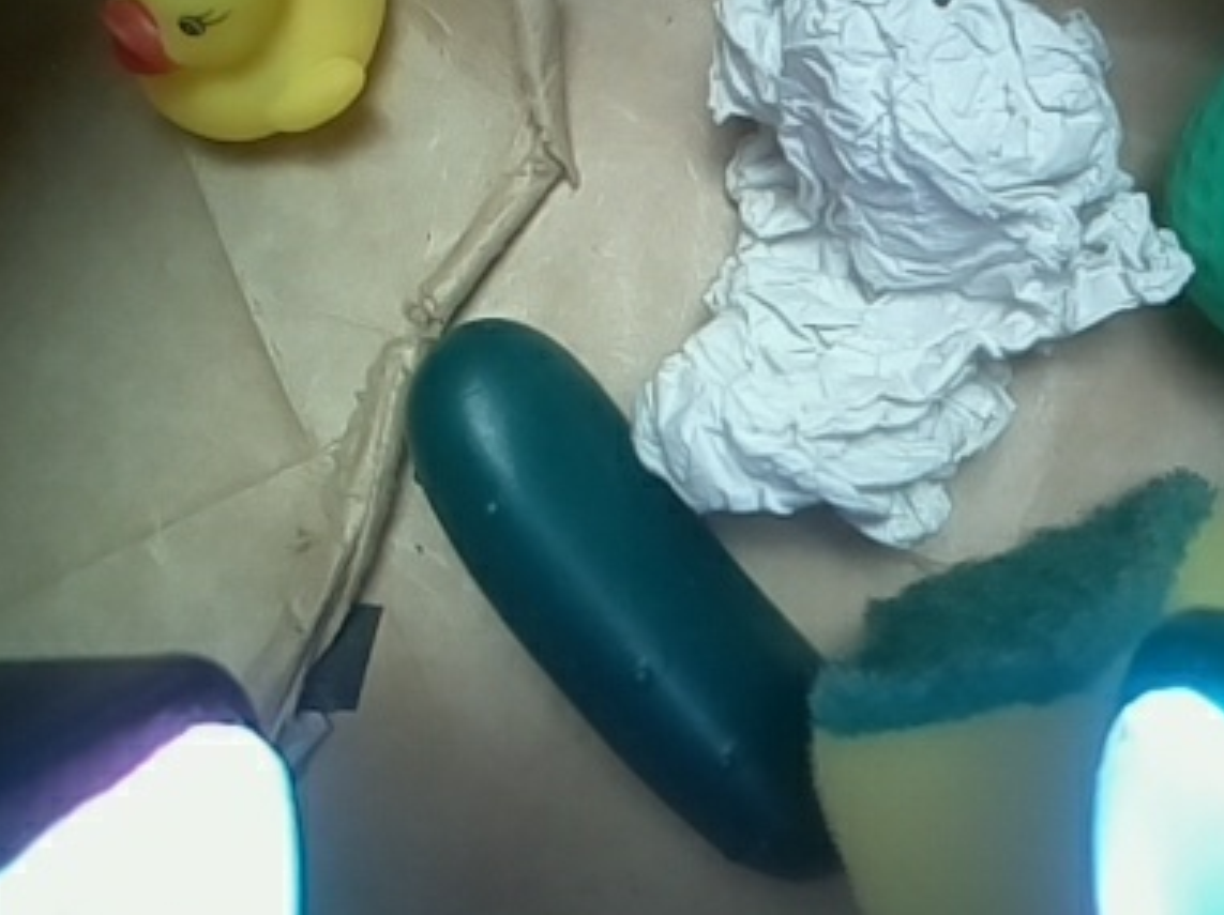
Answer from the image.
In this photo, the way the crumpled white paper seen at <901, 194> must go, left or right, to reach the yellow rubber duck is left.
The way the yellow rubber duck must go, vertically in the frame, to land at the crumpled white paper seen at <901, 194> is down.
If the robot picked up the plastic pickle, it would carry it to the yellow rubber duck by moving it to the left in the frame.
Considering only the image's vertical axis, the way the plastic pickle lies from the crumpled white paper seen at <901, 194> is down.
